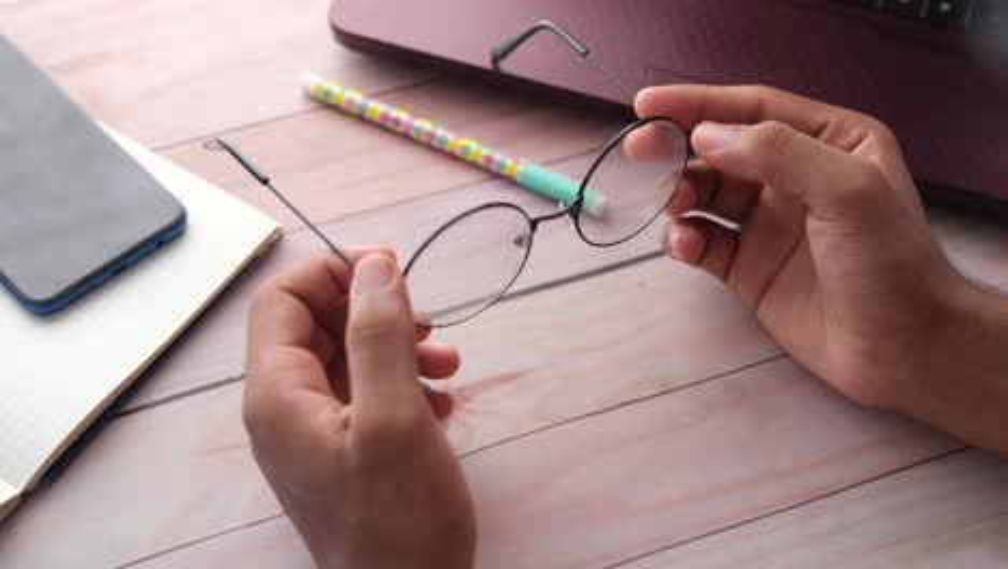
Physically, out of the round eyeglass lens at (468, 264) and the colorful beaded pen at (453, 143), the larger is the colorful beaded pen.
